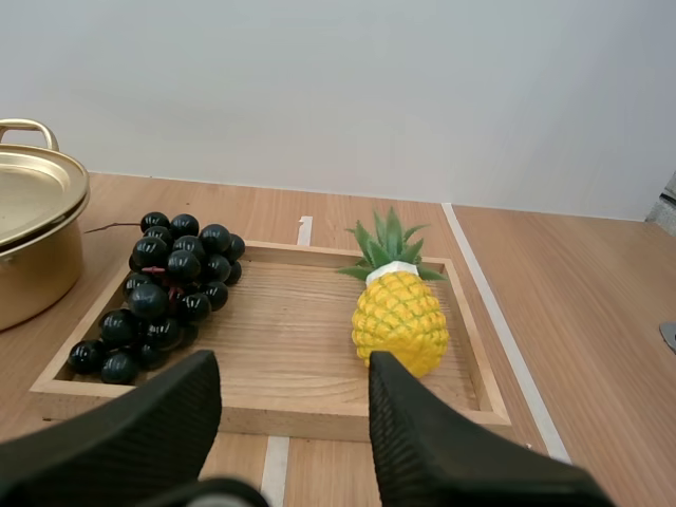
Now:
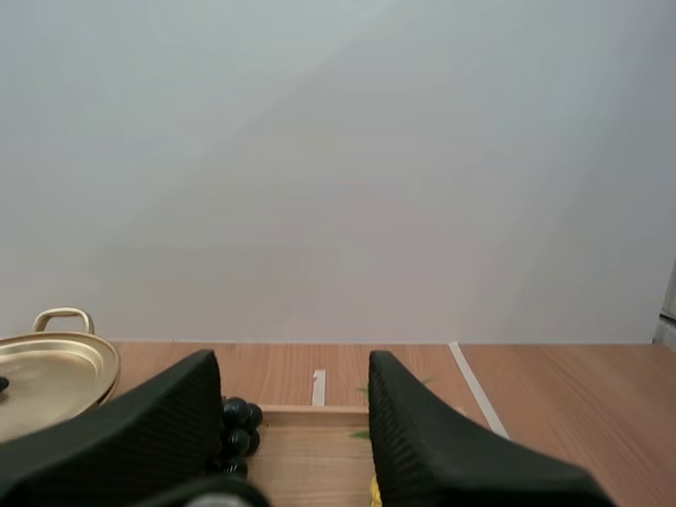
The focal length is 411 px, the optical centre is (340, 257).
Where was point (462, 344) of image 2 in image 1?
[455, 205]
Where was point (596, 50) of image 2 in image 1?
out of view
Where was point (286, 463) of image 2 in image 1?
[268, 294]
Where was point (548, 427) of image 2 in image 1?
[530, 285]
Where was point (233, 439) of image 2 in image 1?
[214, 265]
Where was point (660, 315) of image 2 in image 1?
[661, 194]
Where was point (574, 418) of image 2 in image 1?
[556, 280]
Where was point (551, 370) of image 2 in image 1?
[541, 236]
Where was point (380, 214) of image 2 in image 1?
[388, 45]
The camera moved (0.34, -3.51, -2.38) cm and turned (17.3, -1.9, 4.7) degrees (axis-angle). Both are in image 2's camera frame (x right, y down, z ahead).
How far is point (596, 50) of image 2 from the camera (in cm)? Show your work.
Same point in image 1: out of view, so can't triangulate
Depth by eye ≈ 40.9 cm
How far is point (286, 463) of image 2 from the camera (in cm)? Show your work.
Same point in image 1: (268, 294)
Lens distortion: small
Corrected for the turn = (268, 294) rotated by (-17.3, 1.9, -4.7) degrees = (286, 432)
Shift in y = 432 - 463 = -31 px
Pixels from centre = 432 - 257 = 175 px
Depth = (focal length × move down - pixels from centre × move ahead) / shift = (411 × (-3.51) - 175 × (-2.38)) / (-31) = (-1442.61 - (-416.5)) / (-31) = -1026.11 / (-31) = 33.1 cm
